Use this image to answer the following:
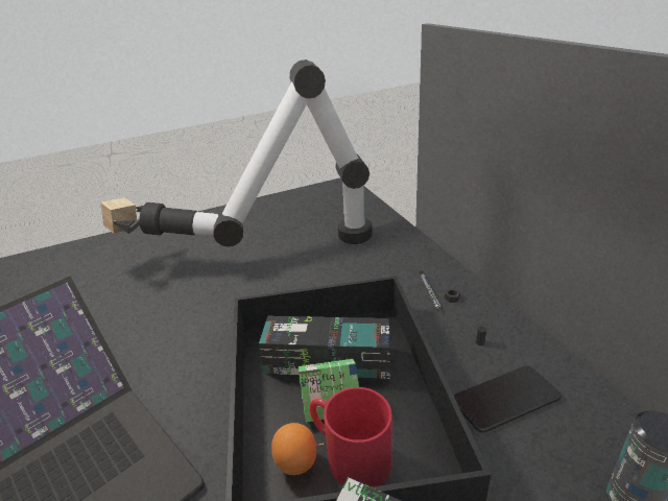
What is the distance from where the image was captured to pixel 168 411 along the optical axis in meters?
0.734

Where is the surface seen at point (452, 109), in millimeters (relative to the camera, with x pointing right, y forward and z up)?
(325, 1335, 392)

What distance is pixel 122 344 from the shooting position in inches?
34.41

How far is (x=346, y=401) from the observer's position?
636 mm

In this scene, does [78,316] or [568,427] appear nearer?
[568,427]

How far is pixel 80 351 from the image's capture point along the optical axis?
0.728 m

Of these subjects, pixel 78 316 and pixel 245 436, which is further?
pixel 78 316

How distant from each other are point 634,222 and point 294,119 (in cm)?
67.0

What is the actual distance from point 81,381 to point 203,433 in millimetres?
213

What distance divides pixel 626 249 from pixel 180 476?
0.885 meters

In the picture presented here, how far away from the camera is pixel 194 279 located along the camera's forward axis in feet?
3.442

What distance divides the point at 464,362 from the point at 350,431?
0.238 metres

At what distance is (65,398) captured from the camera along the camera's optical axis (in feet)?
2.311

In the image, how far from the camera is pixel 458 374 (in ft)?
2.535

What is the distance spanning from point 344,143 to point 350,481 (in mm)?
727

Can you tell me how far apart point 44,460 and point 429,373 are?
573 millimetres

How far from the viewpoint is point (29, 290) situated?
1.050m

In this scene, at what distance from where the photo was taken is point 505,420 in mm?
686

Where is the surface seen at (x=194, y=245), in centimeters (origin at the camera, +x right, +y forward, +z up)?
(-35.3, 117.7, 1.2)

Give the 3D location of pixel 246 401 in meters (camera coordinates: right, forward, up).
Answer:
(-0.139, 0.741, -0.238)
